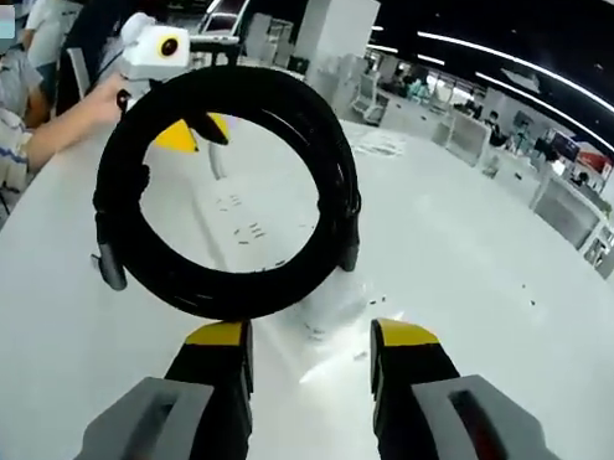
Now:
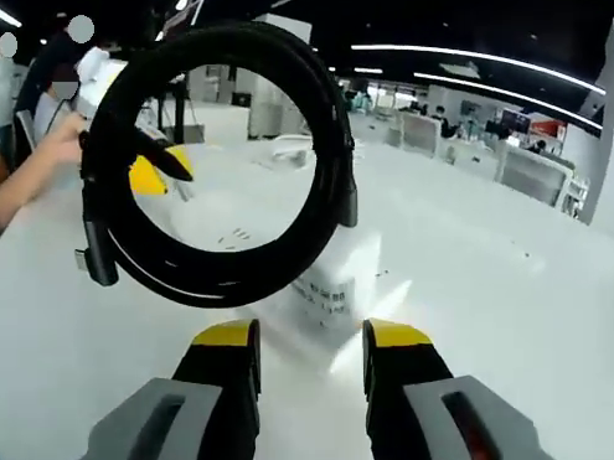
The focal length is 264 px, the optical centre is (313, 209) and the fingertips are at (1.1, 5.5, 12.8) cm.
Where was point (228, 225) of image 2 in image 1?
[247, 216]
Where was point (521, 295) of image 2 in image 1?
[511, 346]
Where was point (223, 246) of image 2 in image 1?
[238, 239]
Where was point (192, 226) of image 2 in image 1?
[213, 207]
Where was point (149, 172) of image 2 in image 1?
[183, 132]
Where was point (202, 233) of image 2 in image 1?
[221, 217]
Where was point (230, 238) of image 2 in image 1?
[245, 232]
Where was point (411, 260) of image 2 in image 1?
[416, 282]
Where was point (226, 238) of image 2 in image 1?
[242, 231]
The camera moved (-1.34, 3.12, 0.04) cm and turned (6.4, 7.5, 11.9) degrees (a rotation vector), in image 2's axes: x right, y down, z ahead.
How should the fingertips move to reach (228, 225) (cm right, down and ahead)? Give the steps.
In image 1: (247, 216)
Lens distortion: small
Without the rotation = (247, 216) rotated by (-6.4, -7.5, -11.9) degrees = (214, 264)
Parallax in y = 264 - 225 = 39 px
Pixels from centre = 264 - 209 = 55 px
Depth = (focal length * move down - pixels from centre * move ahead) / parallax = (264 * 3.12 - 55 * 0.04) / 39 = (823.68 - 2.2) / 39 = 821.48 / 39 = 21.1 cm
Right of the camera ~ -7.0 cm
Down from the camera ~ 1.3 cm
Offset = (right, down, depth) - fingertips = (-7.0, 1.3, 21.1) - (1.1, 5.5, 12.8) = (-8.1, -4.2, 8.3) cm
Between the fingers? no
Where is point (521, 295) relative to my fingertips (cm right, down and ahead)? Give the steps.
In image 1: (511, 346)
Lens distortion: too large to triangulate
Depth by eye ~ 21.4 cm
Right of the camera ~ 23.3 cm
Down from the camera ~ 9.7 cm
Offset = (right, down, depth) - fingertips = (23.3, 9.7, 21.4) - (1.1, 5.5, 12.8) = (22.2, 4.2, 8.6) cm
Between the fingers? no
